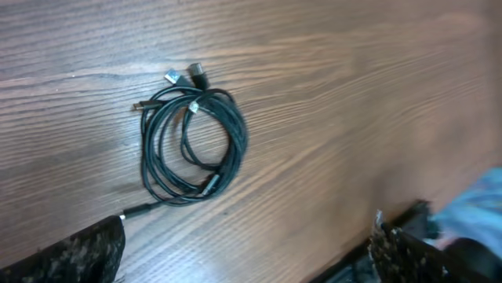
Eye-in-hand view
The gripper must shift which way to line up with the small connector at pixel (198, 74), left or right? Reply in plain English. -> That's left.
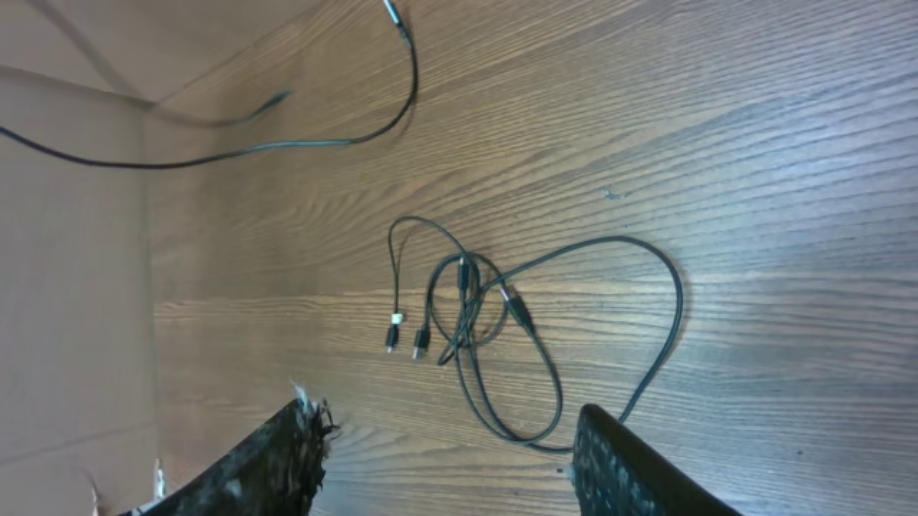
The gripper must shift which way to line up with the small connector at pixel (422, 337), left or right? Reply in plain English. -> That's left.
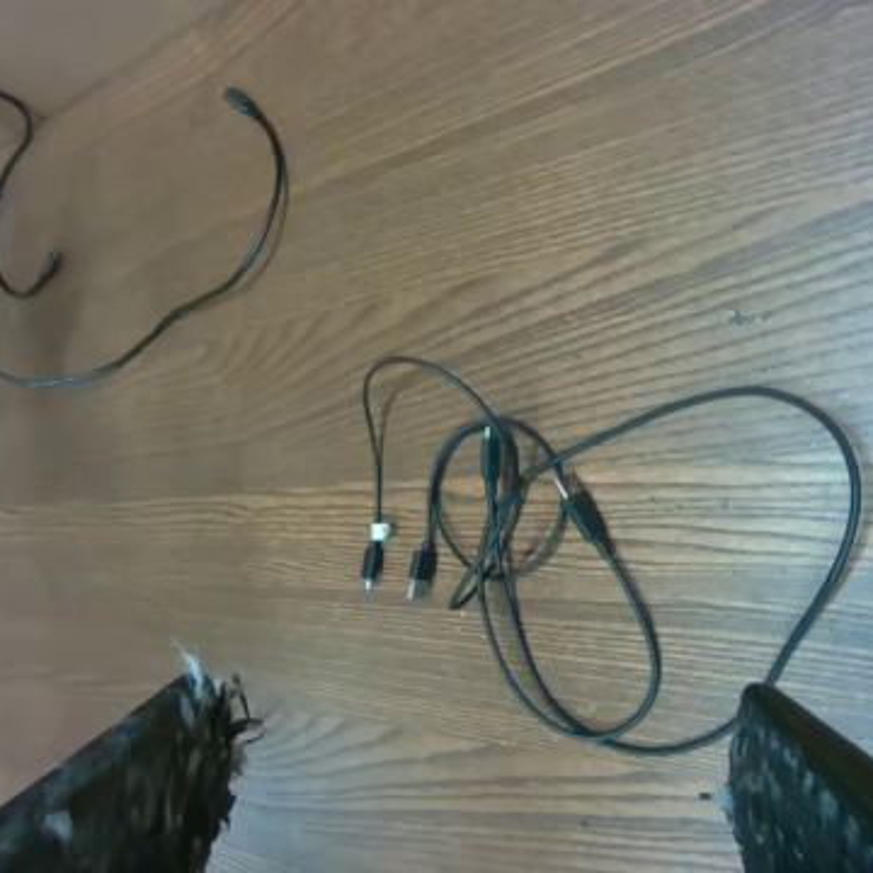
The gripper must shift which way to line up with the small connector at pixel (420, 573), left or right? Reply in plain English. -> That's left.
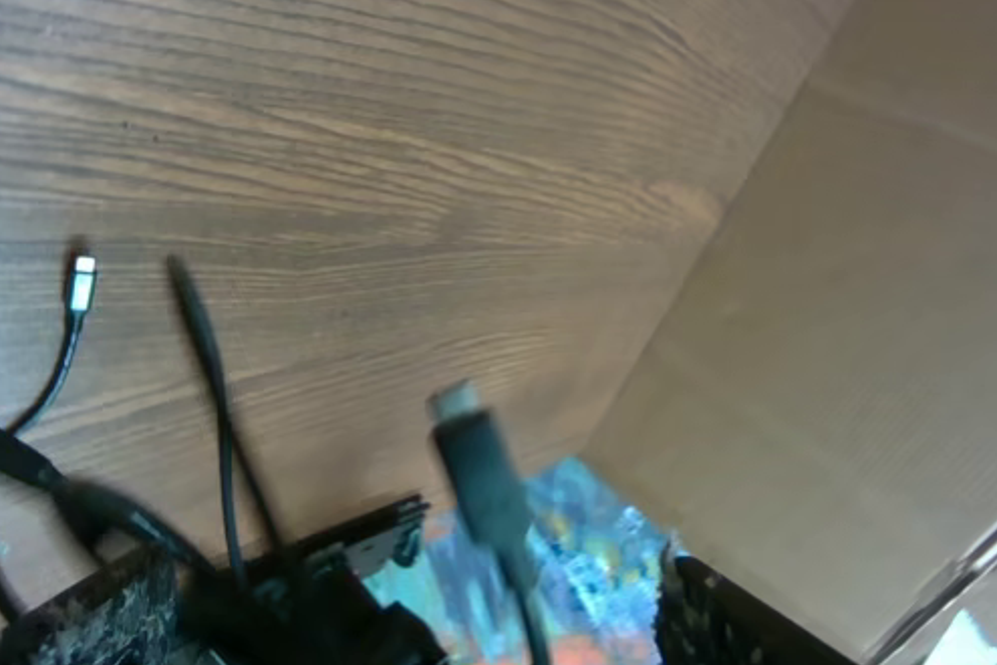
The gripper must shift which way to line up with the small connector at pixel (83, 279), left or right? Reply in plain English. -> That's left.
